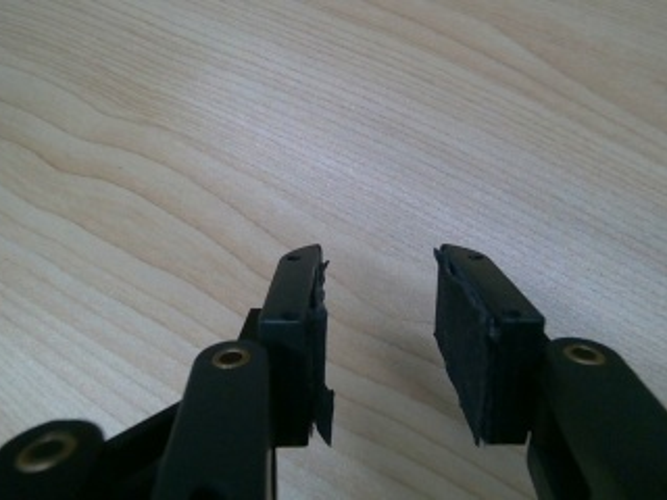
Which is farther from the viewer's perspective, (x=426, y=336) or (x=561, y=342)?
(x=426, y=336)

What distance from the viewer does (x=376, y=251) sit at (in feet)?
0.466

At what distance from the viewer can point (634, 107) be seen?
148 millimetres

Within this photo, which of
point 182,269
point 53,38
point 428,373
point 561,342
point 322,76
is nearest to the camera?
point 561,342

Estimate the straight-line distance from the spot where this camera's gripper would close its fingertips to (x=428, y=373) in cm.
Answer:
3.6

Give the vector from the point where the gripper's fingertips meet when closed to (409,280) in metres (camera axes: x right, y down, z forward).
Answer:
(0.012, 0.003, 0.025)

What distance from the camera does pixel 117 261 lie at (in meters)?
0.152

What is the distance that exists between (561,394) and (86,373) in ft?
0.441

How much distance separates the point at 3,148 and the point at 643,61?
237mm

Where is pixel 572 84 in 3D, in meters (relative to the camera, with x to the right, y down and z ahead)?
(0.083, -0.057, 0.154)

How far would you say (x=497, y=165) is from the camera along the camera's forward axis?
14.7cm

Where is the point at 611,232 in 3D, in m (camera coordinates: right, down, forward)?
(0.085, -0.005, 0.135)

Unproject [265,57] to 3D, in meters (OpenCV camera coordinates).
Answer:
(-0.026, -0.074, 0.175)

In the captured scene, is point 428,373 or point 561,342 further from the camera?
point 428,373

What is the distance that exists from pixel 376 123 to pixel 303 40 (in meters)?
0.049

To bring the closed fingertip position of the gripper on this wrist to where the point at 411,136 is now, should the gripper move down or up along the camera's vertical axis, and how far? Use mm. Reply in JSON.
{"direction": "up", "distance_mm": 45}

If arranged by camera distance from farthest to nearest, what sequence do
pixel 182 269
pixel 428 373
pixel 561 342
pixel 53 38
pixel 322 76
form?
pixel 53 38 > pixel 322 76 > pixel 182 269 > pixel 428 373 > pixel 561 342

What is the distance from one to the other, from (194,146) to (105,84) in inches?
2.06

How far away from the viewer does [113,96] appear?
17.8cm

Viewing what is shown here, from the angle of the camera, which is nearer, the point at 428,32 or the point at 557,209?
the point at 557,209

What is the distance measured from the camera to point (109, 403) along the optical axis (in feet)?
0.446

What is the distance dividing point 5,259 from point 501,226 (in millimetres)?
167

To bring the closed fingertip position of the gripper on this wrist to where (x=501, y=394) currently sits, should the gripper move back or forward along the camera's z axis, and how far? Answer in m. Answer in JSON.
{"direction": "back", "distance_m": 0.040}

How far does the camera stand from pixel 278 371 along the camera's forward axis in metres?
0.073

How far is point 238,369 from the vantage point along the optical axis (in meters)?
0.067

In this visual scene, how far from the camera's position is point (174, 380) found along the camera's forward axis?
136 mm
